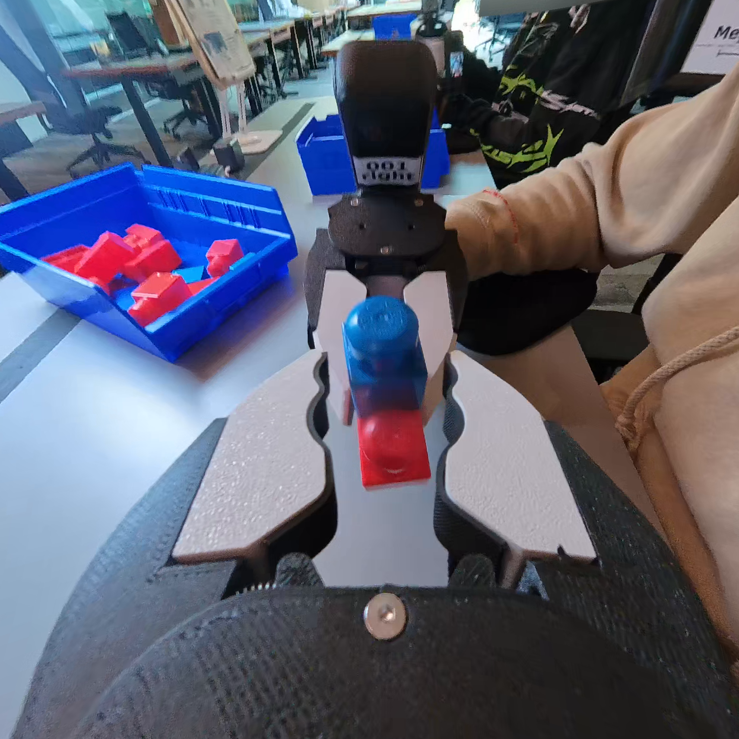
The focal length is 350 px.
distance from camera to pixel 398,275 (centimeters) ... 22.5
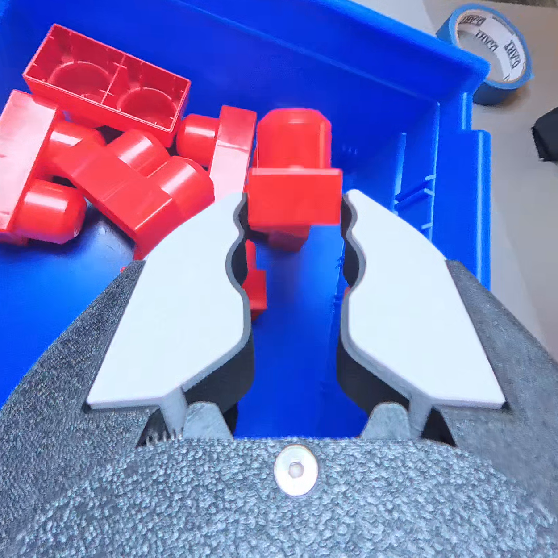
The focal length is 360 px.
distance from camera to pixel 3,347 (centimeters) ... 17.4
